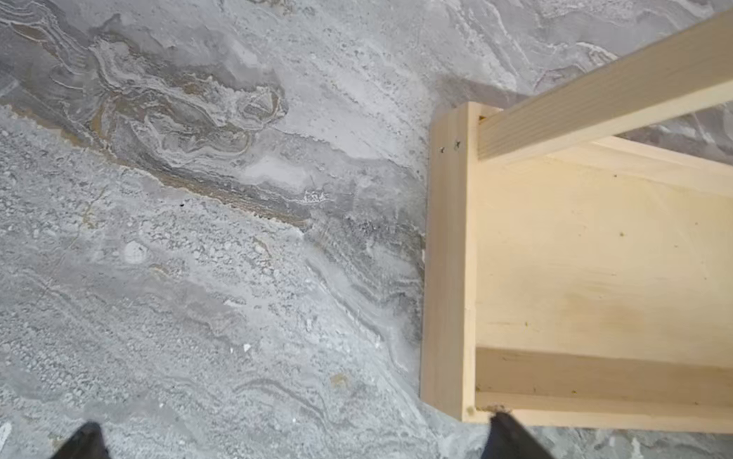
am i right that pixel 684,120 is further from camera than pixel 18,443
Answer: yes
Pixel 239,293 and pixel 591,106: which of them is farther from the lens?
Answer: pixel 239,293
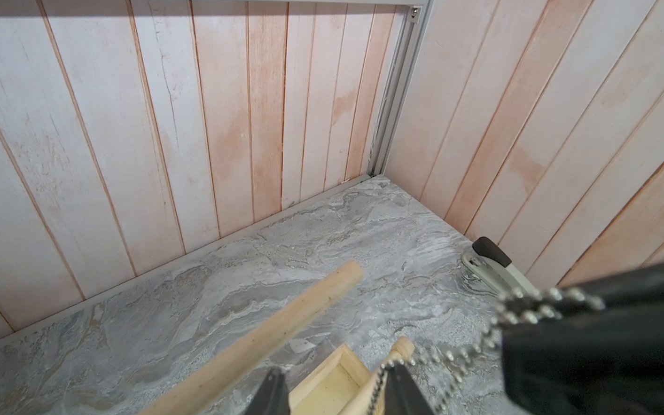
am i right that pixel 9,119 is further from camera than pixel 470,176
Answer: no
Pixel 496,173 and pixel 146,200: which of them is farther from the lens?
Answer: pixel 496,173
